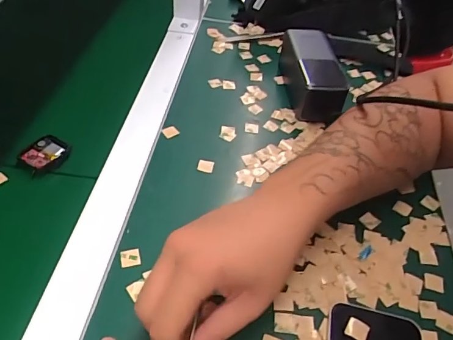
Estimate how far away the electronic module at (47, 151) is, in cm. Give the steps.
Edge pixels: (59, 138), (32, 168)
True size ≈ 4.1 cm
Size in pixels = √((59 − 32)² + (168 − 138)²) = 40 px
Focal length ≈ 420 px
Depth = focal length × true size ÷ size in pixels = 420 × 4.1 ÷ 40 = 43.0 cm
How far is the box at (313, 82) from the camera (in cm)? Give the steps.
Edge pixels: (299, 29), (329, 122)
True size ≈ 12.1 cm
Size in pixels = √((329 − 299)² + (122 − 29)²) = 98 px
Depth = focal length × true size ÷ size in pixels = 420 × 12.1 ÷ 98 = 51.9 cm
